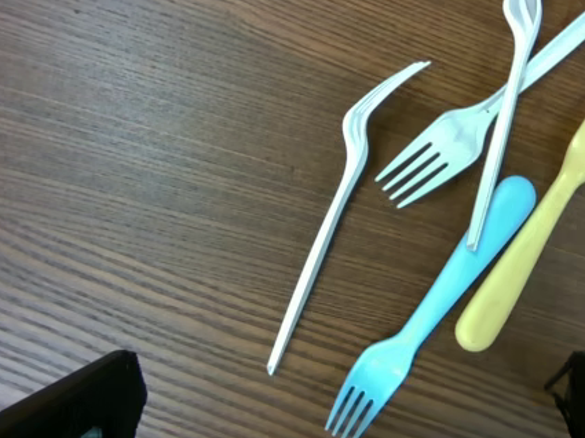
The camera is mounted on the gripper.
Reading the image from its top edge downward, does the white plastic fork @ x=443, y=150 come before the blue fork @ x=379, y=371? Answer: yes
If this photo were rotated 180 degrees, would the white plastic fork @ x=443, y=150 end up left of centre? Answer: yes
